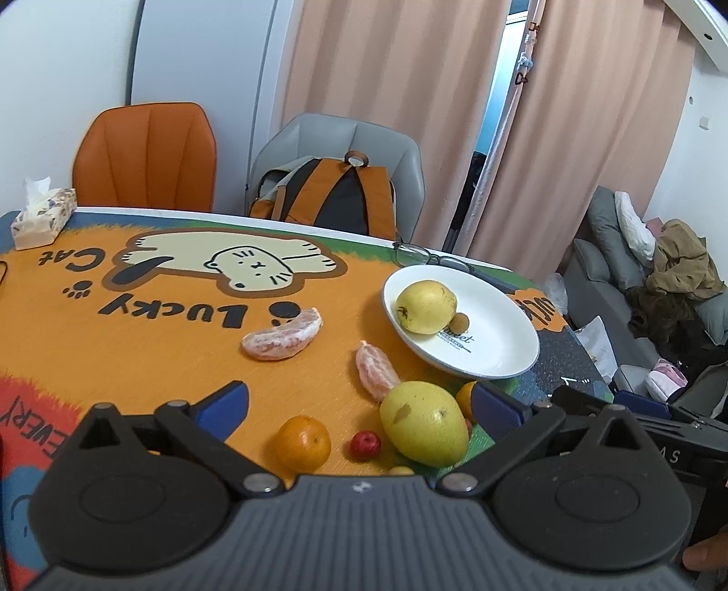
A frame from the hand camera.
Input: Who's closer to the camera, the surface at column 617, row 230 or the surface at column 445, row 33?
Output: the surface at column 445, row 33
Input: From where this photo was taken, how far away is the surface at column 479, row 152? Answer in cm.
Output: 162 cm
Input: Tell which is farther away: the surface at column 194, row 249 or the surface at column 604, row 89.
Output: the surface at column 604, row 89
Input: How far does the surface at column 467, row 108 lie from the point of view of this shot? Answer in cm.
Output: 138 cm
